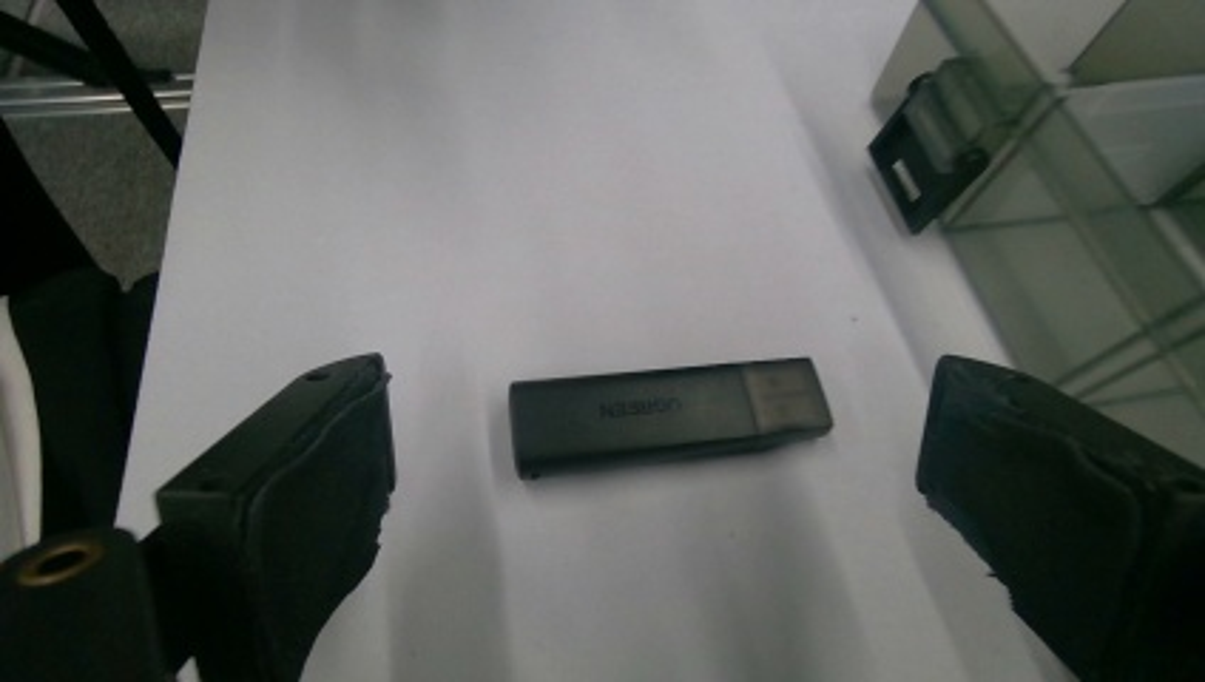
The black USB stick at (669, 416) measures 1.6 cm across.
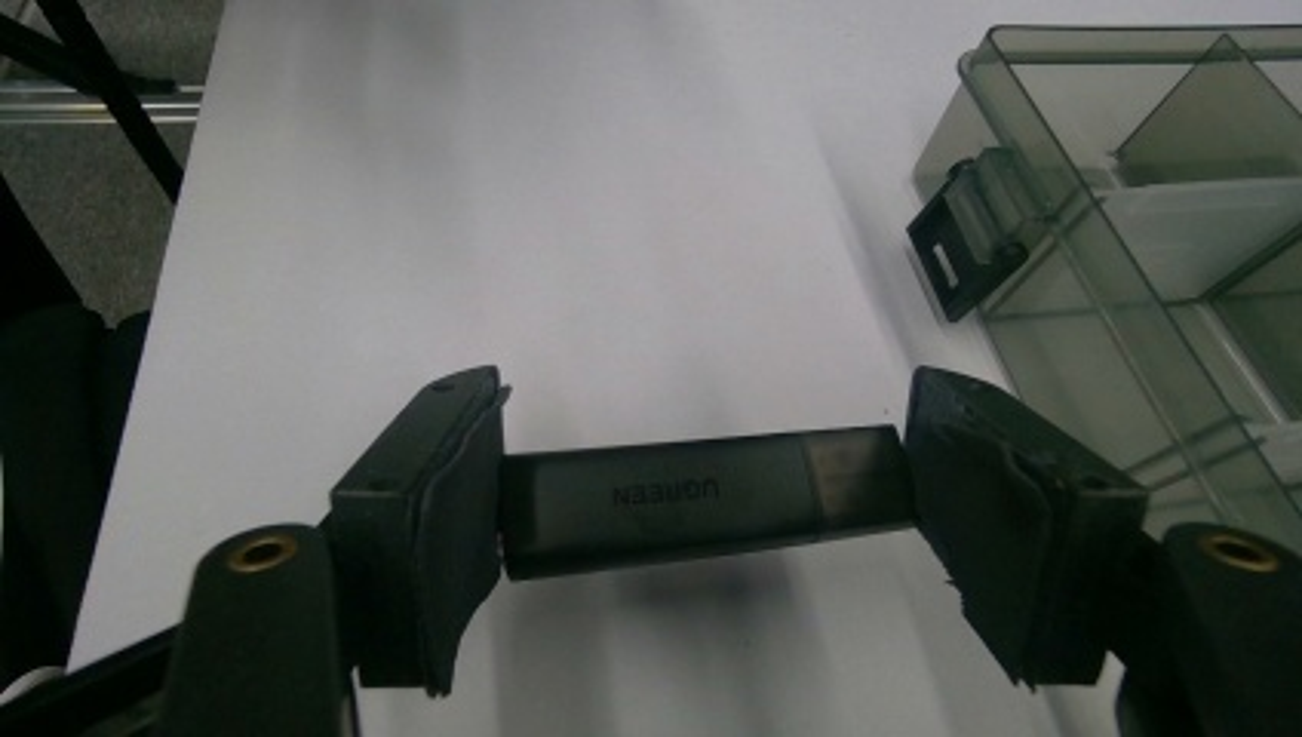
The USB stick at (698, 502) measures 1.5 cm across.
